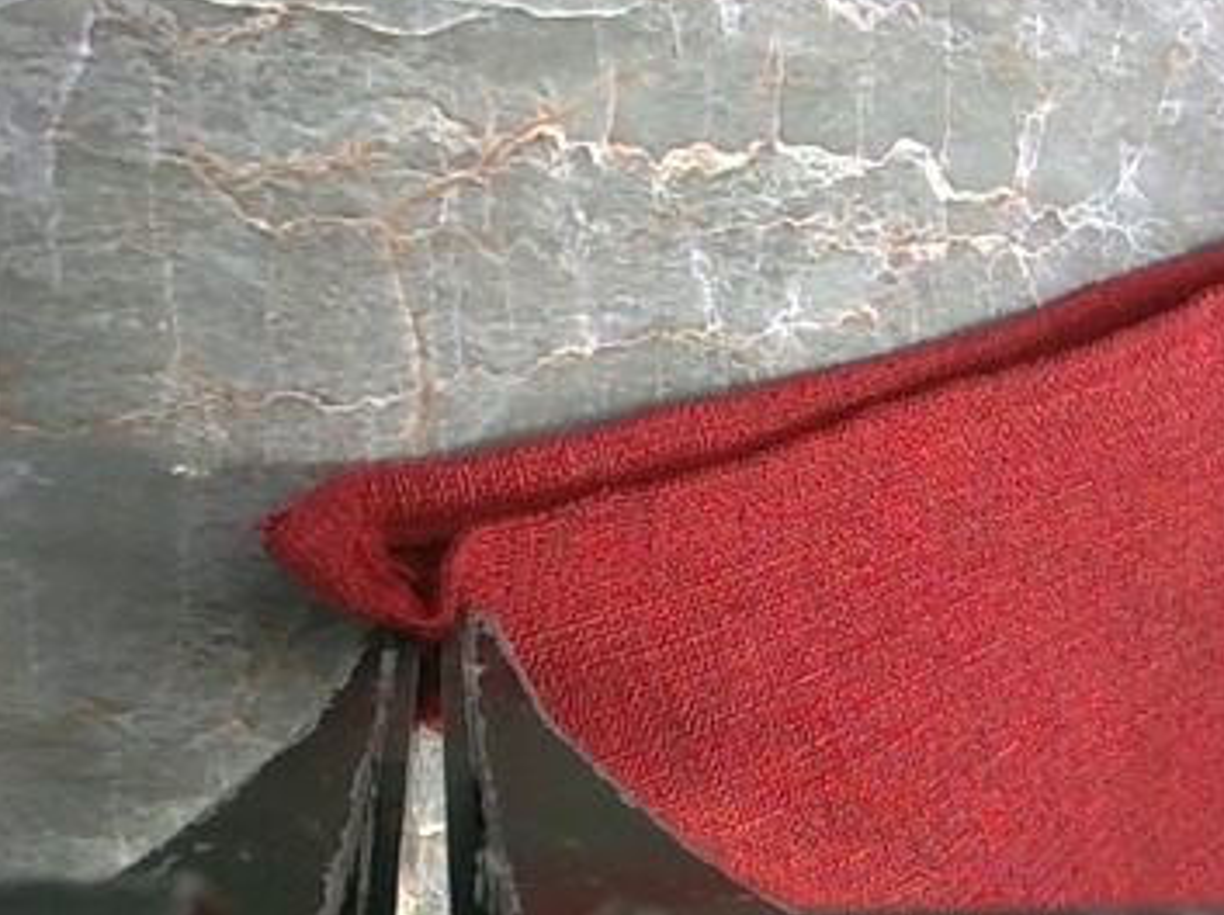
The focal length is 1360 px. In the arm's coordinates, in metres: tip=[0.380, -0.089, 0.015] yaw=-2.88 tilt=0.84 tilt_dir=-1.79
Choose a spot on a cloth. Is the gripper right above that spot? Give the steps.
Cloth: at (1114, 597)
Where the gripper would land: (424, 645)
Offset right in the image: about 0.119 m
Offset up in the image: about -0.009 m, after correcting for the viewing angle (in raw pixels, the point is above the landing spot)
Image right, in the arm's axes = (cos(yaw), sin(yaw)) = (cos(-2.88), sin(-2.88)) = (-0.966, -0.259)
Image up, in the arm's axes = (-sin(yaw), cos(yaw)) = (0.259, -0.966)
Move = offset right * image right + offset up * image up = 0.119 * (-0.966, -0.259) + (-0.009) * (0.259, -0.966) = (-0.117, -0.022) m
New position = tip + move = (0.380, -0.089) + (-0.117, -0.022) = (0.263, -0.111) m
Distance to move = sqrt((-0.117)^2 + (-0.022)^2) = 0.119 m
Lined up (within 0.02 m)? 0.119 >= 0.02, so no
